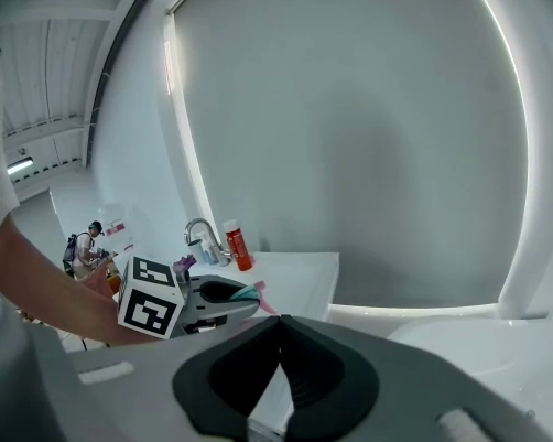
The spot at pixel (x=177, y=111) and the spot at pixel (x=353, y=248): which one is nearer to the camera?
It looks like the spot at pixel (x=353, y=248) is nearer.
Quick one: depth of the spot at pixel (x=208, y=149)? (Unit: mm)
Its depth is about 845 mm.
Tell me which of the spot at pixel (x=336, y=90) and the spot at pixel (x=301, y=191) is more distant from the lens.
It's the spot at pixel (x=301, y=191).
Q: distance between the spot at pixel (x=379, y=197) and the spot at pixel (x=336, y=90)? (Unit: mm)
Roughly 414 mm in a straight line.
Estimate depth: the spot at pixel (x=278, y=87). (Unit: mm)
It's about 576 mm away.
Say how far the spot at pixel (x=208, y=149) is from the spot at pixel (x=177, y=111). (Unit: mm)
Roughly 325 mm.
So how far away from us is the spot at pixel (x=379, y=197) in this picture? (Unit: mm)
The depth is 553 mm.
